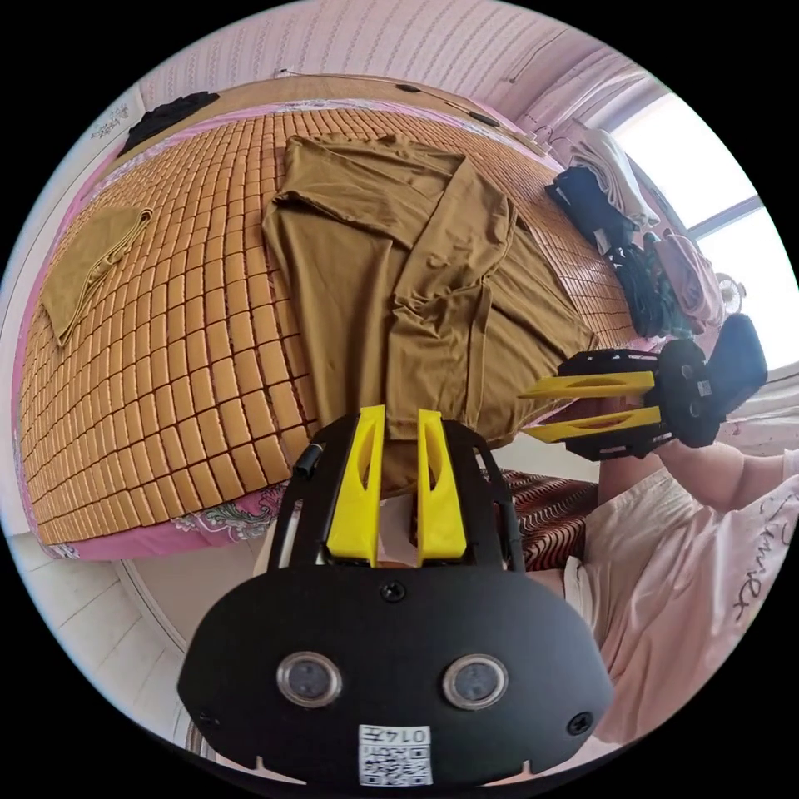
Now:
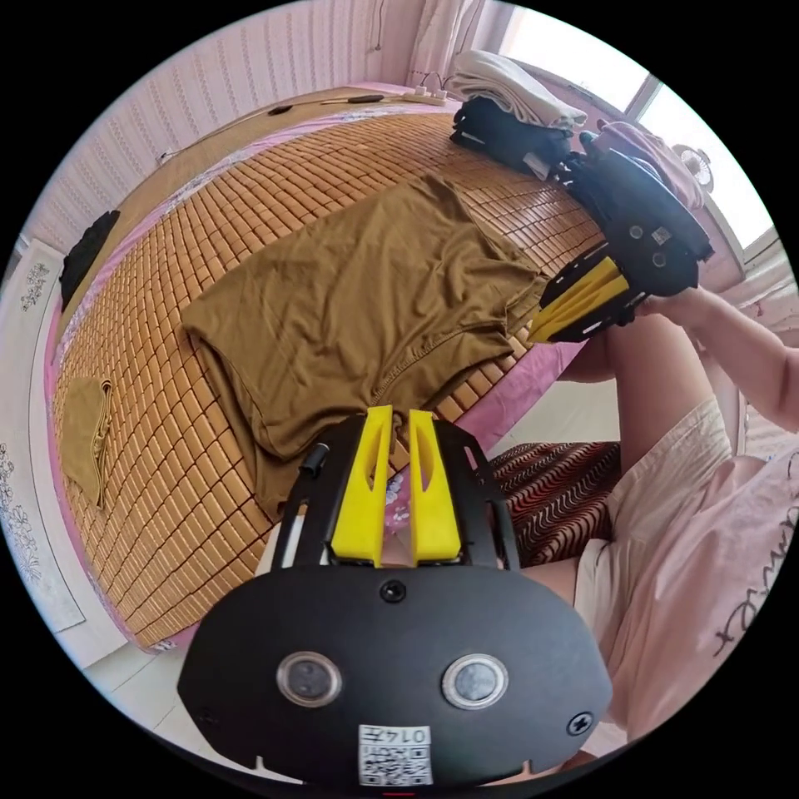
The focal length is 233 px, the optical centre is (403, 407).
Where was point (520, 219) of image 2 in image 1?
[578, 272]
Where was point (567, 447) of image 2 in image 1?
[542, 477]
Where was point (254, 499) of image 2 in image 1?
[287, 386]
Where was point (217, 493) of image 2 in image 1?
[237, 365]
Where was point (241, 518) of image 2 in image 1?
[258, 404]
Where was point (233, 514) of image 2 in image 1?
[247, 397]
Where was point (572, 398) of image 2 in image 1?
[542, 447]
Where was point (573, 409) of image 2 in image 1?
[540, 456]
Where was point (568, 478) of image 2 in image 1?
[547, 498]
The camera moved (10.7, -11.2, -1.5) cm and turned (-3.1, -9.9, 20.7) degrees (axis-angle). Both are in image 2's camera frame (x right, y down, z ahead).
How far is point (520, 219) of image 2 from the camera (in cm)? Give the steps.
In image 1: (578, 272)
Lens distortion: too large to triangulate
Depth ≈ 35.4 cm
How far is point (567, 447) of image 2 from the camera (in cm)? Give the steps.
In image 1: (542, 477)
Lens distortion: too large to triangulate
Depth ≈ 56.5 cm
